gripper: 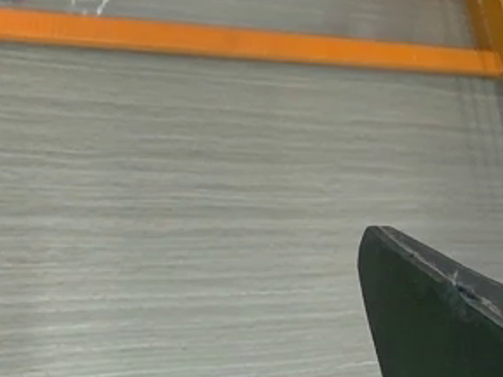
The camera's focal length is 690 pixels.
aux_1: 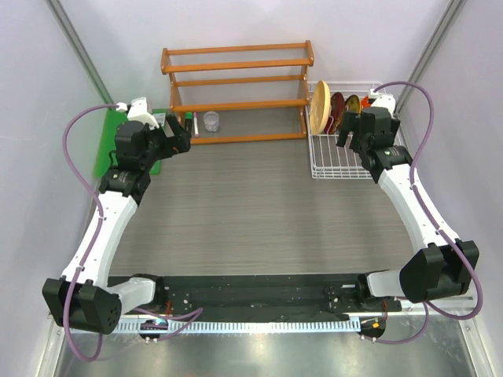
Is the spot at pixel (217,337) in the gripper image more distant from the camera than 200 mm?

Yes

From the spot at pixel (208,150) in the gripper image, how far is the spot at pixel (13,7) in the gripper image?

166 mm

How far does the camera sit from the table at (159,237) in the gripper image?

451 mm

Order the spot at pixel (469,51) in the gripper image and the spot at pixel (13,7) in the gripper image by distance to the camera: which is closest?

The spot at pixel (13,7) in the gripper image

